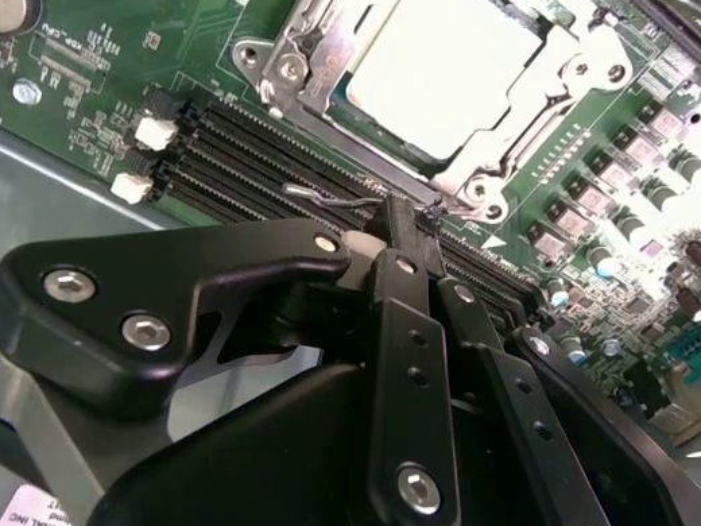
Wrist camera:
In this image, the depth of the spot at (391, 167) is roughly 0.174 m.
In this image, the depth of the spot at (167, 112) is roughly 0.149 m.
In this image, the depth of the spot at (426, 372) is roughly 0.085 m.
In this image, the depth of the spot at (529, 134) is roughly 0.163 m.
